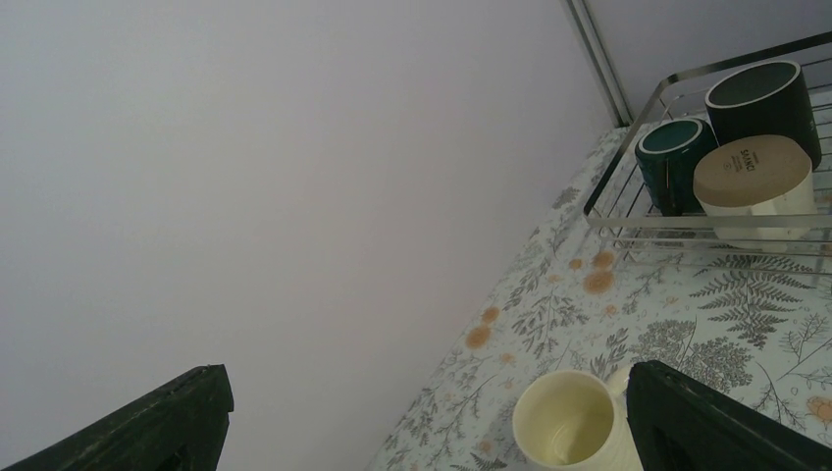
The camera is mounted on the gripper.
[request] How far must I push the gripper forward so the fingertips line up with the upturned cream mug @ (753, 186)? (in centimeters) A rough figure will do.
[reply] 31 cm
[request] how much left or right till im lined up with the upturned cream mug @ (753, 186)
(in centimeters) A rough figure will do.
[reply] right 31 cm
